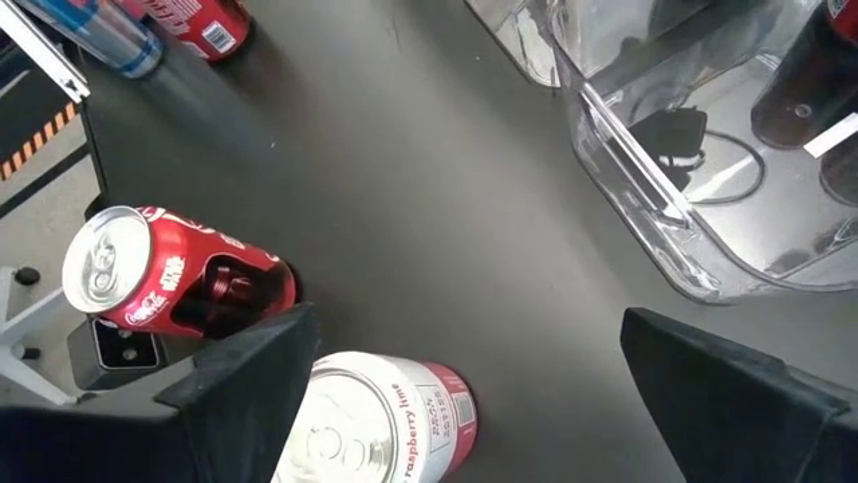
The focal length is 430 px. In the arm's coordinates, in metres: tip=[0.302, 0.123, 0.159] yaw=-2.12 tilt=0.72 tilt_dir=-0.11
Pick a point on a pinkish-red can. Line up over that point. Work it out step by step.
Pinkish-red can: at (382, 416)
Going straight down, the gripper lands at: (541, 348)
Error right in the image ≈ -0.046 m
Error up in the image ≈ -0.029 m
Image right, in the arm's axes = (cos(yaw), sin(yaw)) = (cos(-2.12), sin(-2.12)) = (-0.522, -0.853)
Image up, in the arm's axes = (-sin(yaw), cos(yaw)) = (0.853, -0.522)
Move = error right × image right + error up × image up = -0.046 × (-0.522, -0.853) + (-0.029) × (0.853, -0.522) = (-0.001, 0.054) m
New position = tip + move = (0.302, 0.123) + (-0.001, 0.054) = (0.301, 0.177) m
Distance to move = √((-0.001)² + 0.054²) = 0.054 m
Lined up before the move (within 0.02 m)? 0.054 ≥ 0.02, so no
